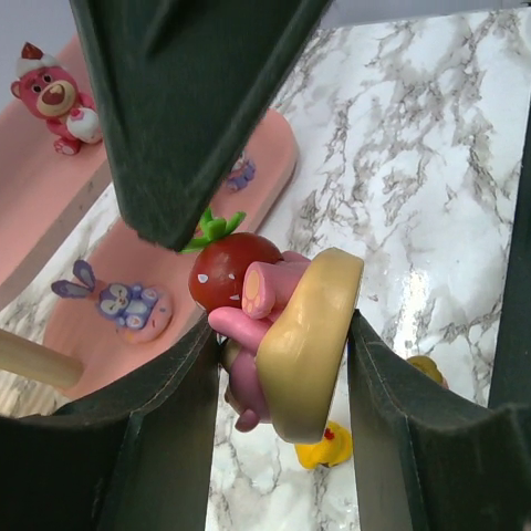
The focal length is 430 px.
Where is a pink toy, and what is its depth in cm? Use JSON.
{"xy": [48, 89], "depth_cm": 28.4}
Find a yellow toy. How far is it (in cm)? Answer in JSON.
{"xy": [332, 450], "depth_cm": 30.6}
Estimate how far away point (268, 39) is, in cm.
8.2
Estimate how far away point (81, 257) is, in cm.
56.0
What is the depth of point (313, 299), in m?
0.113
